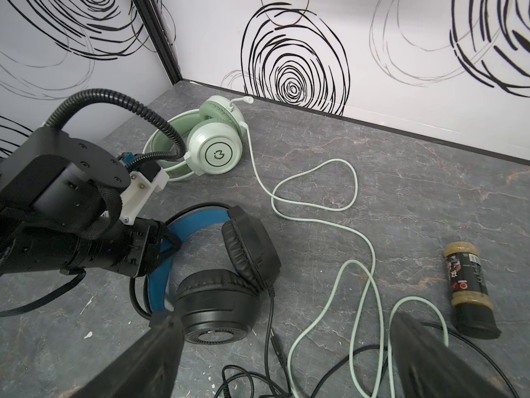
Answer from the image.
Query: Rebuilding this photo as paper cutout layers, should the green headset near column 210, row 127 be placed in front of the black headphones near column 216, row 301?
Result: no
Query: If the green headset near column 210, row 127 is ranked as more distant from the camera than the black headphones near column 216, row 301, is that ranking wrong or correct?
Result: correct
